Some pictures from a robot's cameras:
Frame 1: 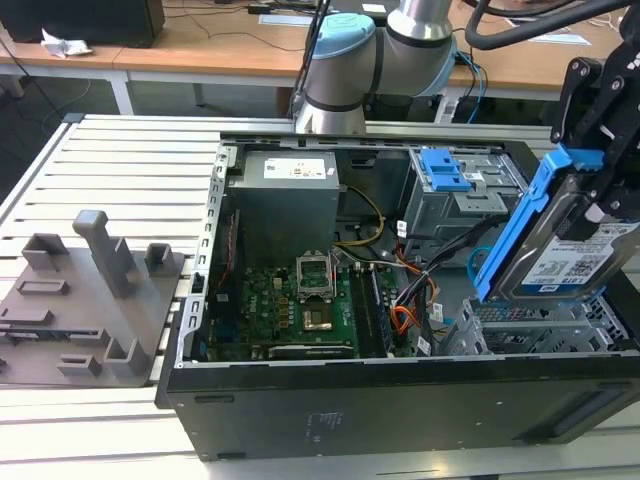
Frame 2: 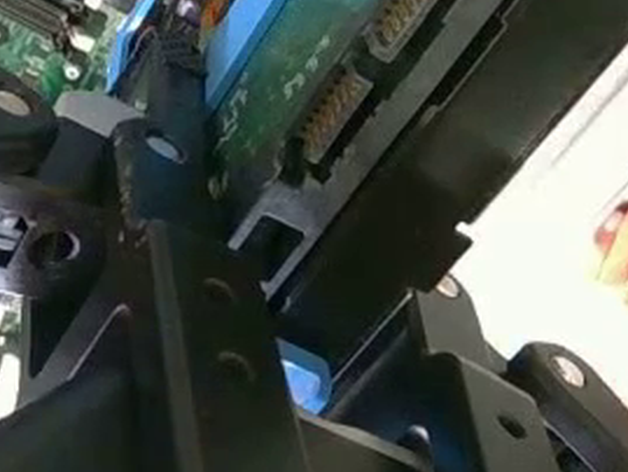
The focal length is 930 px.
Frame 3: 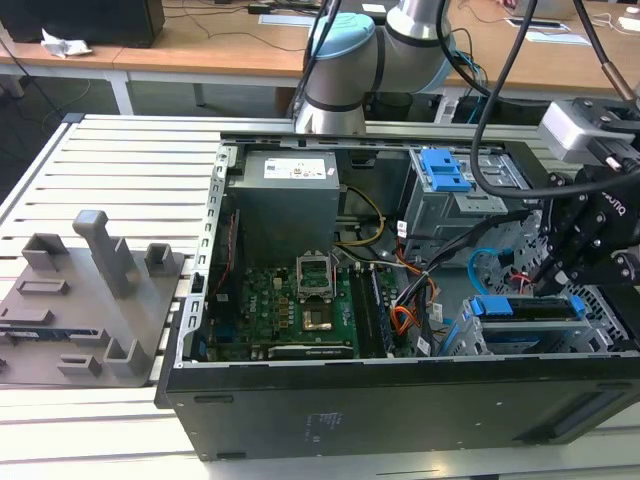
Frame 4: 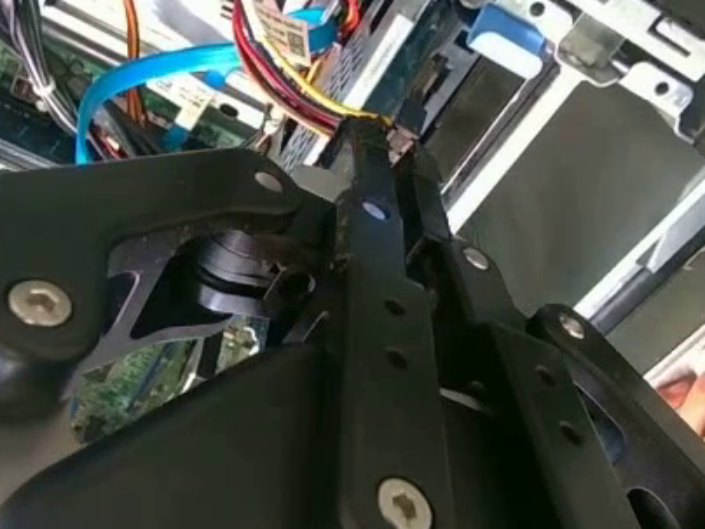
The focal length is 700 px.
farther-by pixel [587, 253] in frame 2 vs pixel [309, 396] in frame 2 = 0.399 metres
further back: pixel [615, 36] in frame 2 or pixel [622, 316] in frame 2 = pixel [622, 316] in frame 2
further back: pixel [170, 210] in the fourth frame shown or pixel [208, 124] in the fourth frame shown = pixel [208, 124] in the fourth frame shown
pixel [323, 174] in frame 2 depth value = 0.120 metres
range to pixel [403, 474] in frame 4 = 0.068 metres
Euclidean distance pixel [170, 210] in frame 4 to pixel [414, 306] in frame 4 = 0.035 metres
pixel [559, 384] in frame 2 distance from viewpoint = 0.120 metres
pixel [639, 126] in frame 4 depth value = 0.217 metres
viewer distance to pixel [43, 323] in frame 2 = 0.107 metres
